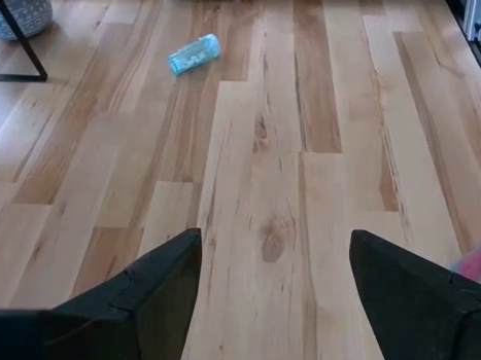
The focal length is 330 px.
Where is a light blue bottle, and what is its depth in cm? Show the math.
Location: (201, 50)
Edge pixels: (170, 66), (217, 42)
Apparent size = √((217 − 170)² + (66 − 42)²) = 53 px
True size ≈ 6.5 cm
Distance = focal length × true size / apparent size = 330 × 6.5 / 53 = 40.5 cm
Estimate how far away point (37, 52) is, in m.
0.421
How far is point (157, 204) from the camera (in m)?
0.298
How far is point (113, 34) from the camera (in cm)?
44.3
